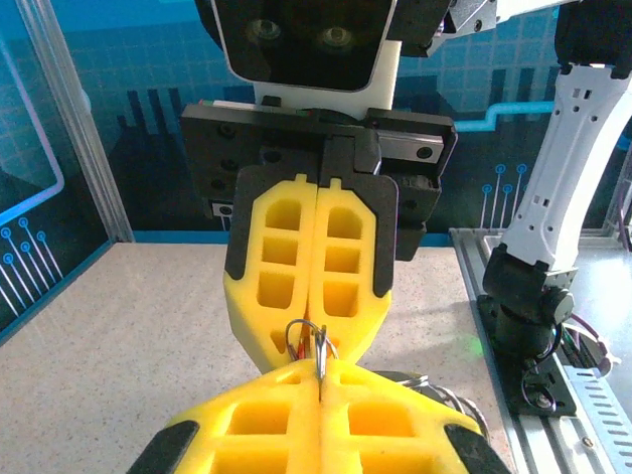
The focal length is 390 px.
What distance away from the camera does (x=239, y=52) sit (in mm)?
104

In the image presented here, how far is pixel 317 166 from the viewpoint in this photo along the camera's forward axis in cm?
13.0

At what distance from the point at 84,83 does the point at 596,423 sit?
37.40 inches

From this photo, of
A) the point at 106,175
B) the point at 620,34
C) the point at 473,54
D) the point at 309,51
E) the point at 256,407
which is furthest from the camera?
the point at 106,175

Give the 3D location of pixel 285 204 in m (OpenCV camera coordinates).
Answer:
(-0.010, -0.010, 0.124)

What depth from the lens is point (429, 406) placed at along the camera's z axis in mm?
69

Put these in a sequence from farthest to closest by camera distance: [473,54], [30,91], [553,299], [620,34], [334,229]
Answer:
[30,91] > [473,54] > [553,299] > [620,34] > [334,229]

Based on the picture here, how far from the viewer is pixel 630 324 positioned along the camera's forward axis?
0.531m

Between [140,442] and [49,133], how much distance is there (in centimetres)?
59.6

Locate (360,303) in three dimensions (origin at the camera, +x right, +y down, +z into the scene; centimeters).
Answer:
(1.3, 1.9, 11.4)

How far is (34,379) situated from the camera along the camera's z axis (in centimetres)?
52.5

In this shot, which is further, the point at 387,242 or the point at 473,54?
the point at 473,54

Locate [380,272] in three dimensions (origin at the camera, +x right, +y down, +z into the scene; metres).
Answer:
(0.019, 0.011, 0.117)

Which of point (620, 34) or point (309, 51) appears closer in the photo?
point (309, 51)

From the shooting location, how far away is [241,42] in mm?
101

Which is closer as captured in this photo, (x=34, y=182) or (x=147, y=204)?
(x=34, y=182)

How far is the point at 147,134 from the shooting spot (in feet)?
2.556

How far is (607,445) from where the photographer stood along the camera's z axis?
0.391 metres

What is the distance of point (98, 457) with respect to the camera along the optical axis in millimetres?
422

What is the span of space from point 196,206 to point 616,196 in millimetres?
809

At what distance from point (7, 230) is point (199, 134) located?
0.697 meters

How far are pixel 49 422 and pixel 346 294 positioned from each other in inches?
20.53

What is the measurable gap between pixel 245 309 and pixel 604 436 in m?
0.466
